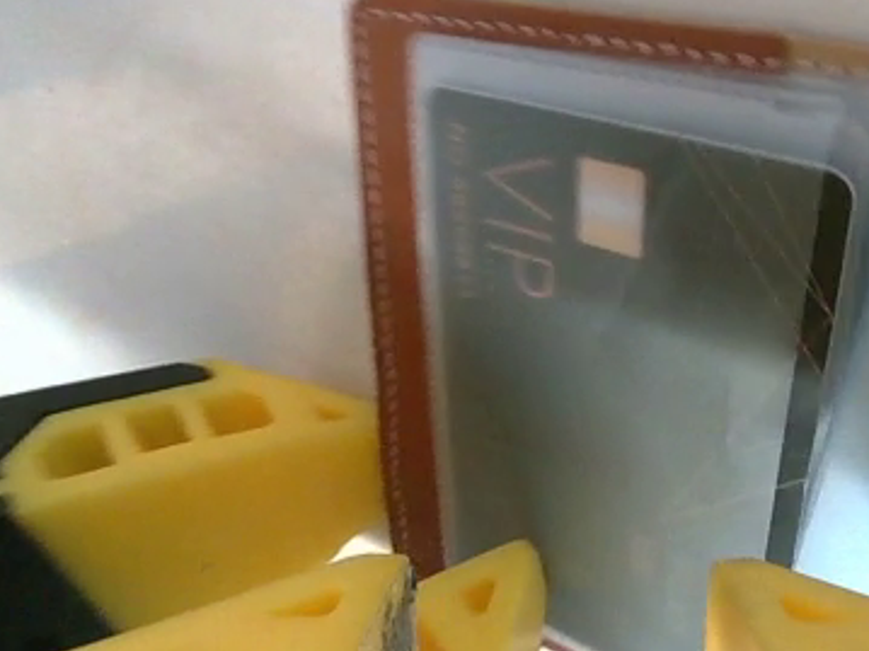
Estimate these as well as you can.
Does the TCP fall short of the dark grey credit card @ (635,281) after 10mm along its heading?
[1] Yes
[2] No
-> 1
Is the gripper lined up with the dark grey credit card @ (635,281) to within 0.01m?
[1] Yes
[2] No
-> 2
